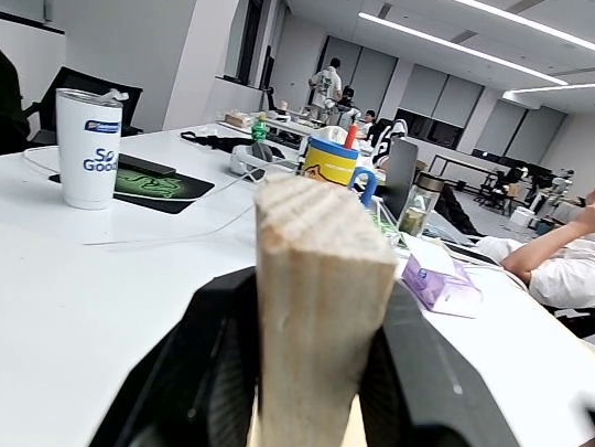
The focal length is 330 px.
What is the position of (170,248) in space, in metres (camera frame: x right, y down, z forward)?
(-0.192, 0.039, 0.506)

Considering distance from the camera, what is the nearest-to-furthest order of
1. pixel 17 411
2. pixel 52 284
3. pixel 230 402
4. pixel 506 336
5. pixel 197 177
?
pixel 230 402 → pixel 17 411 → pixel 52 284 → pixel 506 336 → pixel 197 177

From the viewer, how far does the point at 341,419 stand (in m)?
0.077

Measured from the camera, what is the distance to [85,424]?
0.753ft

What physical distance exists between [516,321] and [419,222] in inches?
11.94

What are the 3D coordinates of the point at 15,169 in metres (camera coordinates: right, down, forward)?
(-0.507, -0.096, 0.621)

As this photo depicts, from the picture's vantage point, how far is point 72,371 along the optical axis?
268mm

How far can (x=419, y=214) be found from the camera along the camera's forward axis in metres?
0.815

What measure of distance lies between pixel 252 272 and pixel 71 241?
0.472 m

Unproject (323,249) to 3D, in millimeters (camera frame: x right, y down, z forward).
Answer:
(5, 5, 61)

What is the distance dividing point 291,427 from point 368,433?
0.021m

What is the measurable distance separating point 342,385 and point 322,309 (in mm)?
21

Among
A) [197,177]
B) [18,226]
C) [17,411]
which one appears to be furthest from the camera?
[197,177]

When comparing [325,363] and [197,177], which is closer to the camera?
[325,363]

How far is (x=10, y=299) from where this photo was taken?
32.4cm

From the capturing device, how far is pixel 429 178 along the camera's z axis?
31.07 inches

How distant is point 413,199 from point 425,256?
0.904 feet

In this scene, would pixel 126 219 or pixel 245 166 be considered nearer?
pixel 126 219

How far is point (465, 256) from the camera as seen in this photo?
88.9 cm

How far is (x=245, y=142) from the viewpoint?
139.0cm

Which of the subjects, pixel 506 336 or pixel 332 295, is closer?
pixel 332 295

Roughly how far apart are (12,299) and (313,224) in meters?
0.388

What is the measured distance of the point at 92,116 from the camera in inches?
19.84
